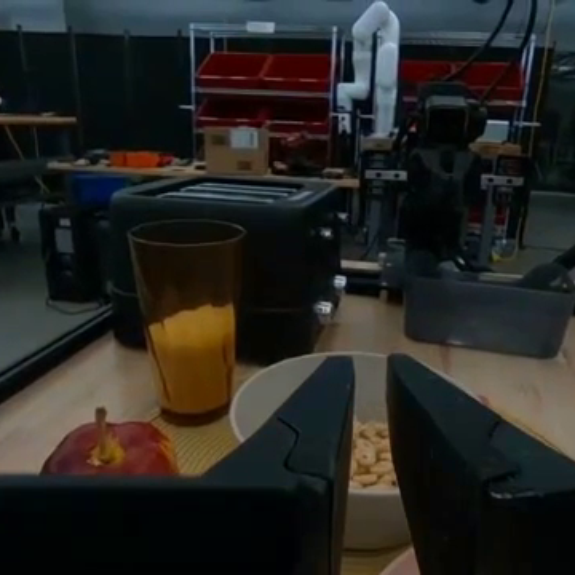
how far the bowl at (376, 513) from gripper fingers Approx. 7.6 in.
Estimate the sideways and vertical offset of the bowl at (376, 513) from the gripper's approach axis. Right 0.5 in, down 5.9 in.
